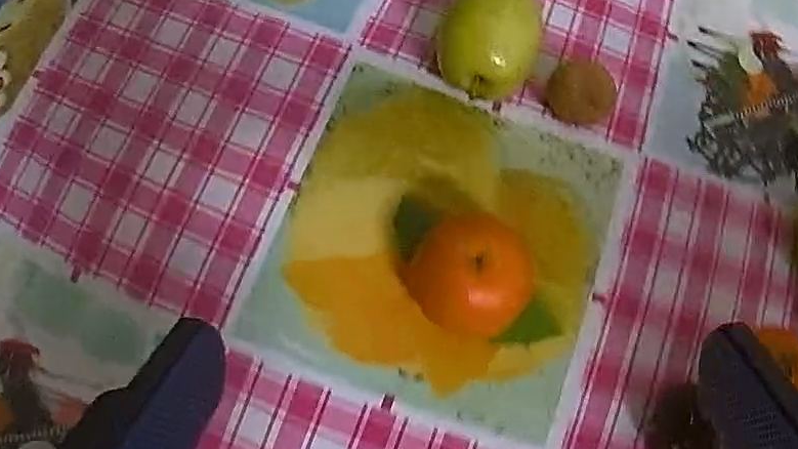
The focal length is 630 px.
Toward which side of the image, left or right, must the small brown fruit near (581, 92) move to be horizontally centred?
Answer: left
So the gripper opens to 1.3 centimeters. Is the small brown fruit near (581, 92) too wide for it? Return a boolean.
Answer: True
